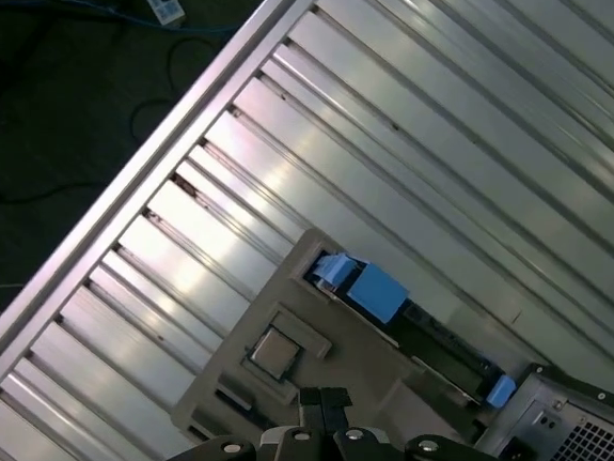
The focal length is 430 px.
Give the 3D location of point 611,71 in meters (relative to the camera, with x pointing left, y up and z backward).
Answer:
(-0.287, 0.150, -0.409)

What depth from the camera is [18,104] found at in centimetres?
117.7

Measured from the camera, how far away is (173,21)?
1.23m

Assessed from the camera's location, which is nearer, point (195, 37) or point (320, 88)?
point (320, 88)

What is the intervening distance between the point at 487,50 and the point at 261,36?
21.1 centimetres

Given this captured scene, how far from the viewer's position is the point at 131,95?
3.969 ft

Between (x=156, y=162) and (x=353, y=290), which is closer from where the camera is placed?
(x=353, y=290)

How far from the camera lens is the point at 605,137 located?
0.41m

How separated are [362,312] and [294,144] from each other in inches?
8.15

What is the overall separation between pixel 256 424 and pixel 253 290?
11.1 centimetres

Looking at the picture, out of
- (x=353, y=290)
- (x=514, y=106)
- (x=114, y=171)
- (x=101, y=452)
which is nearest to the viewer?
(x=353, y=290)

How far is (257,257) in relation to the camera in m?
0.38

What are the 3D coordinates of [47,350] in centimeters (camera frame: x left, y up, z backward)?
(22.7, -10.4, -35.6)

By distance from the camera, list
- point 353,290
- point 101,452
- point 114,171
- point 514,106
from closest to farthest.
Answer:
1. point 353,290
2. point 101,452
3. point 514,106
4. point 114,171

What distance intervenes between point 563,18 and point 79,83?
3.974 ft

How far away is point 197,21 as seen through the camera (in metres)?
1.25

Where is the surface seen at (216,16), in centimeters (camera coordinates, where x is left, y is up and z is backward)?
(26.9, 63.1, -125.5)

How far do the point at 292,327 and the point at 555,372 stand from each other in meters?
0.22

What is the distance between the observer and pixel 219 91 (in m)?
0.38

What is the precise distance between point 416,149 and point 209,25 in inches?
42.49

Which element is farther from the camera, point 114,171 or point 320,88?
point 114,171

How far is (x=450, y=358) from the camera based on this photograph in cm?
22.3

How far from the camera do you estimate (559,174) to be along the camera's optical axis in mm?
399
